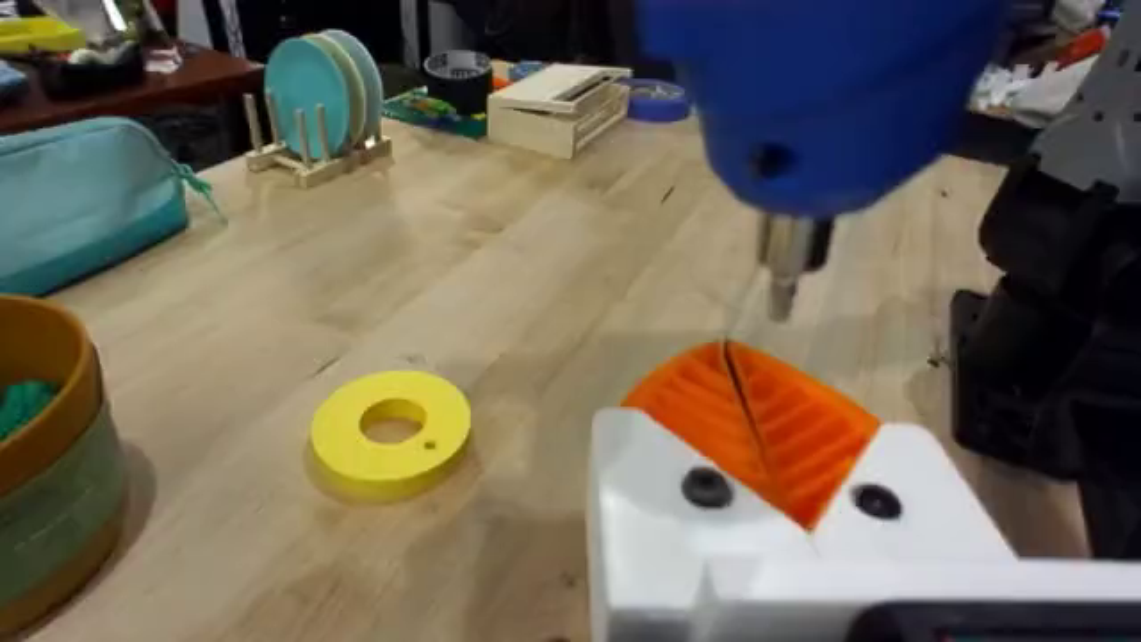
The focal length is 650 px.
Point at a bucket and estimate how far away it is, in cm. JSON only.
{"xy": [45, 468], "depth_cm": 24.8}
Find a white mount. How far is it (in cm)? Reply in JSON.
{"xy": [927, 526], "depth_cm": 11.1}
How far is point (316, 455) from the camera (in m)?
0.350
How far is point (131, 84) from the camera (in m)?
1.211
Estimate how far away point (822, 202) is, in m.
0.089
